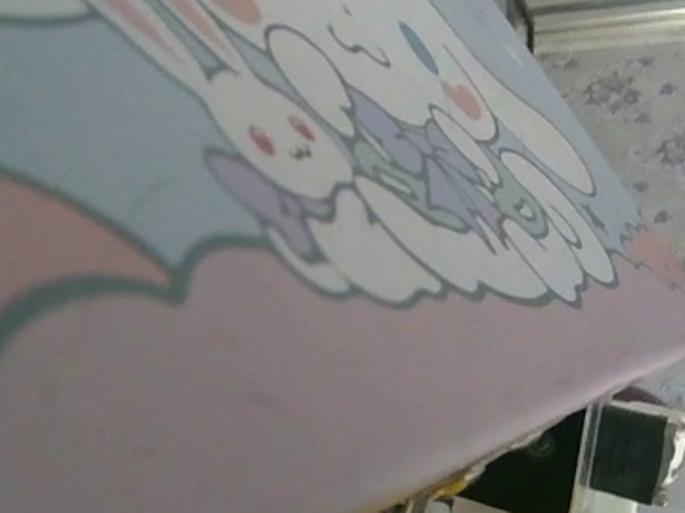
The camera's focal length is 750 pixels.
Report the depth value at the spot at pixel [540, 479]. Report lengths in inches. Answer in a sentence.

The spot at pixel [540, 479] sits 7.8 inches from the camera.

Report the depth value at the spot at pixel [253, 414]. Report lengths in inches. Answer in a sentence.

The spot at pixel [253, 414] sits 2.0 inches from the camera.

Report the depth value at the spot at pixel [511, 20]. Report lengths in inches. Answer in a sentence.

The spot at pixel [511, 20] sits 21.5 inches from the camera.

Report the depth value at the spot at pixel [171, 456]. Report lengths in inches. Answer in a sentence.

The spot at pixel [171, 456] sits 1.8 inches from the camera.

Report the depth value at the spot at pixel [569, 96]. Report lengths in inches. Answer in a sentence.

The spot at pixel [569, 96] sits 28.4 inches from the camera.

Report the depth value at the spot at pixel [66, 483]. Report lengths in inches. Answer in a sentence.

The spot at pixel [66, 483] sits 1.6 inches from the camera.

